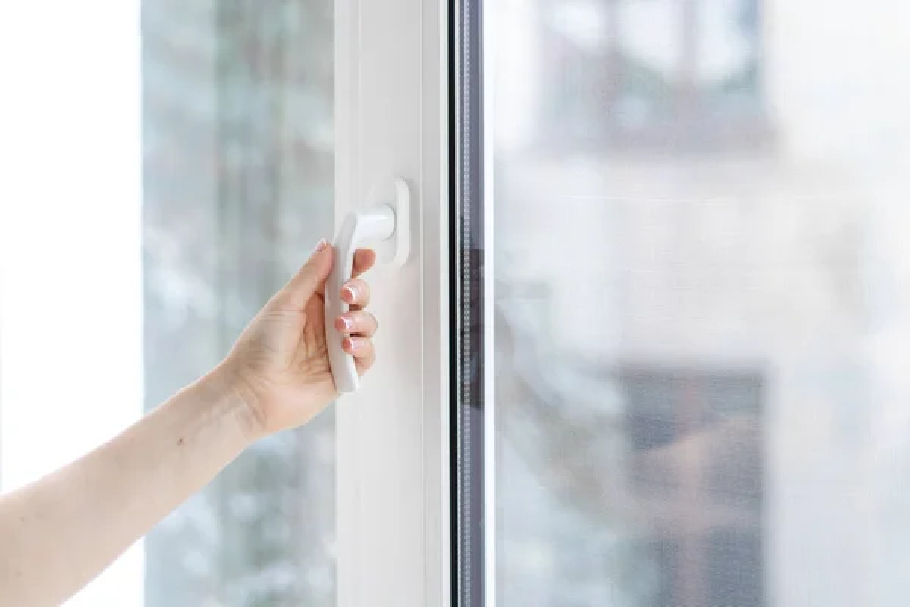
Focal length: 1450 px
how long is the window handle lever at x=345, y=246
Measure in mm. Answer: 150 millimeters
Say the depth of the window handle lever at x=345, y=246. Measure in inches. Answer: 38.5 inches
